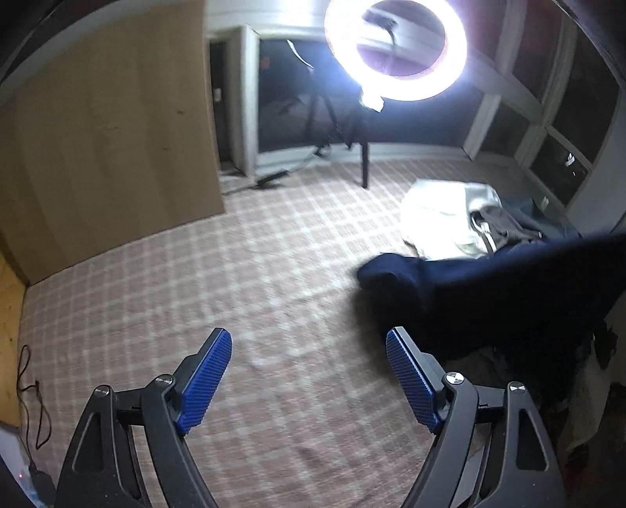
Q: How far away does the spot at (214, 462) sit from the point where this was shot?
A: Its depth is about 19.9 centimeters.
Q: what is distance of the spot at (228, 327) to the camera
A: Its depth is about 30.4 centimeters.
Q: From where this photo was taken, how far away is the spot at (343, 262)?
A: I'd say 38.7 centimeters.
Q: Report the depth value at the spot at (124, 294).
A: It's about 30.7 centimeters away.
Q: Estimate depth: the spot at (473, 219).
A: That's 40.9 centimeters.
Q: At what distance from the camera does the spot at (288, 295) appear?
A: The spot at (288, 295) sits about 34.2 centimeters away.
Q: How far away does the spot at (502, 206) sit from the point where this was shot?
A: Close to 45.2 centimeters.
Q: how far apart the spot at (214, 462) and the spot at (228, 327)
A: ~18.3 centimeters
